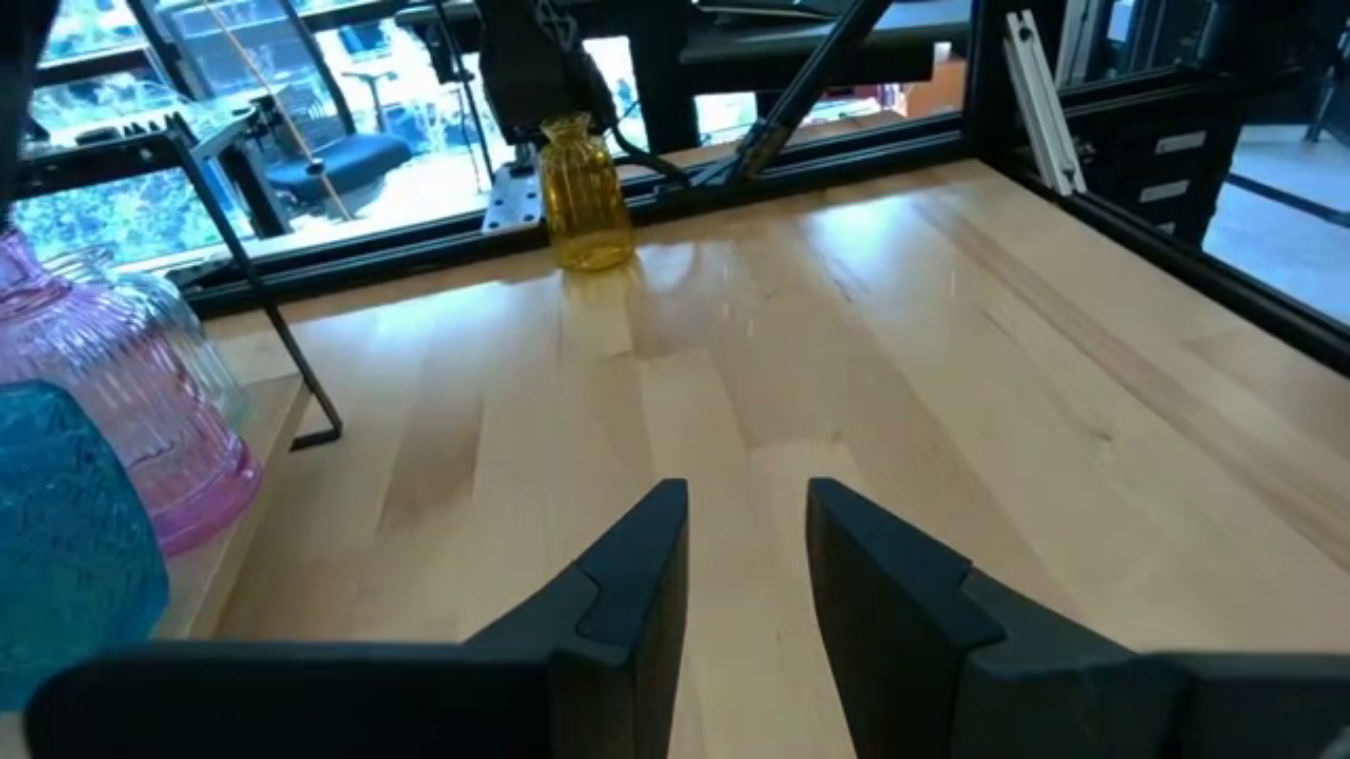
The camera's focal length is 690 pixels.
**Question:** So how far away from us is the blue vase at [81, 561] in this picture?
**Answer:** ~8.5 in

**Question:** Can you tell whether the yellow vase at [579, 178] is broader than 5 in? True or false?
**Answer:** False

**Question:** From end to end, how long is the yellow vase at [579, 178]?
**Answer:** ~4.3 in

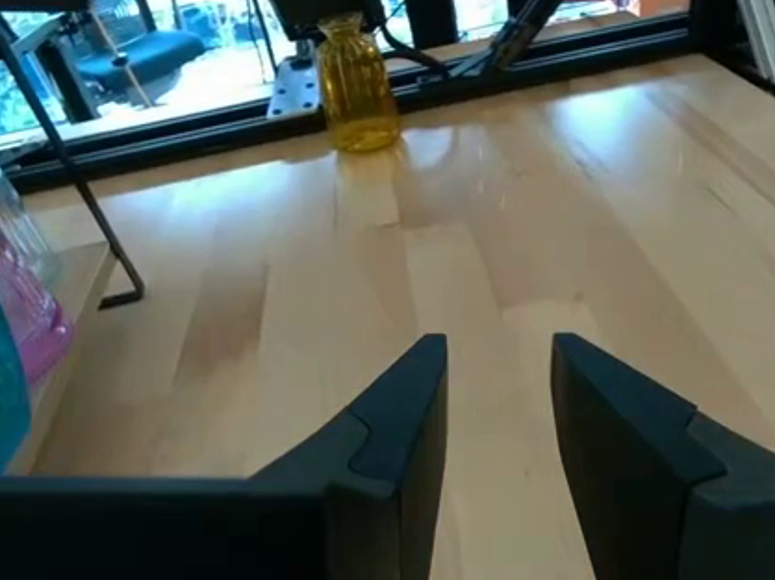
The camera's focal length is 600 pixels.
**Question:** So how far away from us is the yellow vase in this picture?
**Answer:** ~19.3 in

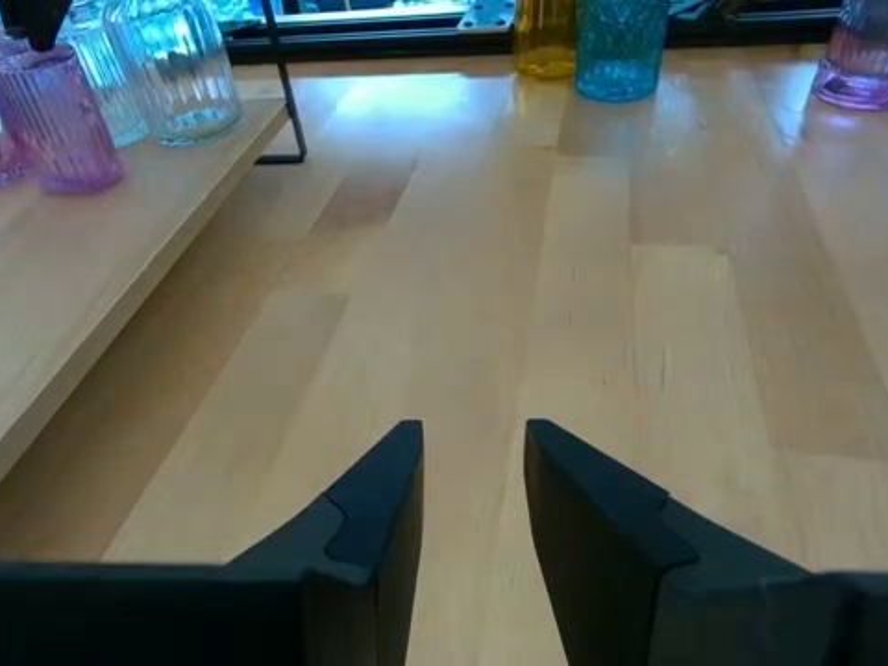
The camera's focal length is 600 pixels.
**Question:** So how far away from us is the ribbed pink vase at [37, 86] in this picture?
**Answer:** ~11.8 in

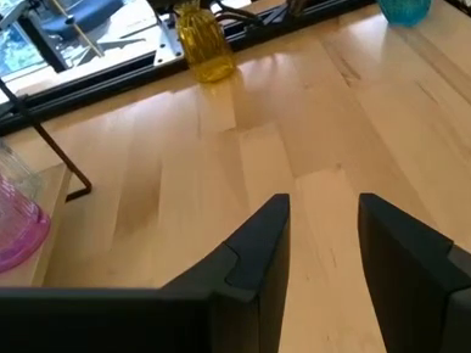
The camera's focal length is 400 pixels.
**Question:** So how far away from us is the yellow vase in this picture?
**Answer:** ~20.2 in

